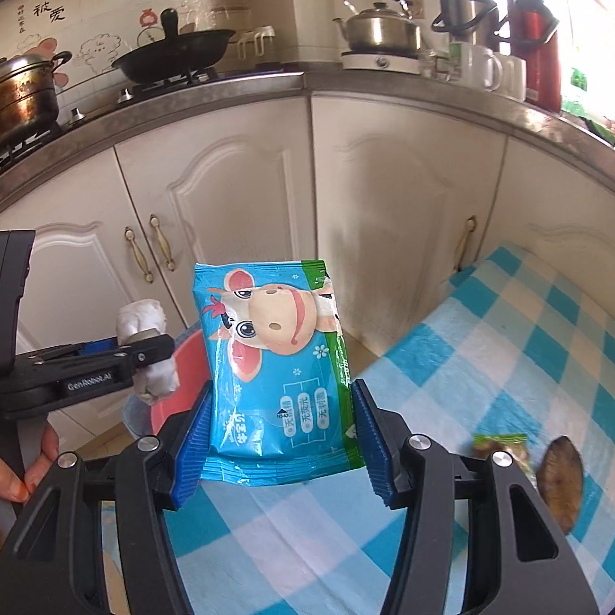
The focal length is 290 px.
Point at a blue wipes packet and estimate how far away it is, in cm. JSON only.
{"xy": [282, 424], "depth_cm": 10.7}
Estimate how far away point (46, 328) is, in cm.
43.1
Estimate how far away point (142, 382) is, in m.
0.189
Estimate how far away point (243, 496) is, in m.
0.160
